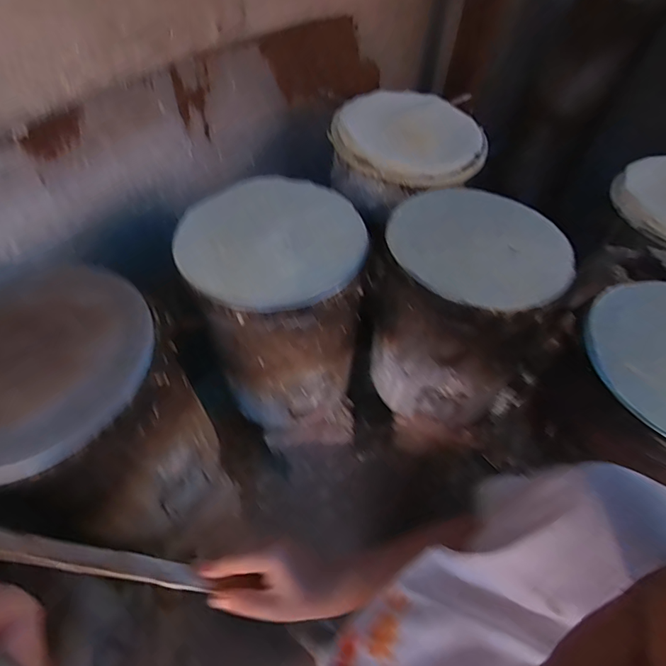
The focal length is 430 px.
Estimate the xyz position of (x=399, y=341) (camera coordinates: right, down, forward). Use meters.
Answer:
(0.152, 0.019, 0.987)

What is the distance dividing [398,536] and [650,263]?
1.100 m

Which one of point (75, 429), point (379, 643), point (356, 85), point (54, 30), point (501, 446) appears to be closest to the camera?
point (379, 643)

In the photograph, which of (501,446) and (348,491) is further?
(348,491)

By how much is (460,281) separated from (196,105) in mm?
813

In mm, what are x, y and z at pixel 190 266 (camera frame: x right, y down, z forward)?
(-259, -121, 781)

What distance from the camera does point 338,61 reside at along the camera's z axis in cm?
126.3

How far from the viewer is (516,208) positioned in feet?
3.155

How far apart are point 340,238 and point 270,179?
23.6cm

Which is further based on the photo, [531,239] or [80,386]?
[531,239]

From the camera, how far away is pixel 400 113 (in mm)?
1195

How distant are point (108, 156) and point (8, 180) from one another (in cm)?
21.3

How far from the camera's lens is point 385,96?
3.927ft

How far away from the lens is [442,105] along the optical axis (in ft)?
3.807

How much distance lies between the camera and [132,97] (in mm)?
968

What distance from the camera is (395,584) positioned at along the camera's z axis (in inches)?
13.31

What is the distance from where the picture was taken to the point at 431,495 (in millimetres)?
1440

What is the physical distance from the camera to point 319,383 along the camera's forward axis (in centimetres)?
98.4

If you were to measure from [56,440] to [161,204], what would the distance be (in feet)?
2.395

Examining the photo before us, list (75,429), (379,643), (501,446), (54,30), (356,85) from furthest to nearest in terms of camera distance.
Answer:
(356,85), (501,446), (54,30), (75,429), (379,643)

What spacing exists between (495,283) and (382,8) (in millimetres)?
1313

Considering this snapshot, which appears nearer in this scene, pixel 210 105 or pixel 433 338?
pixel 433 338

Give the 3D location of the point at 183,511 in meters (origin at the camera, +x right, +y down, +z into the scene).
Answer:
(-0.332, 0.395, 0.951)
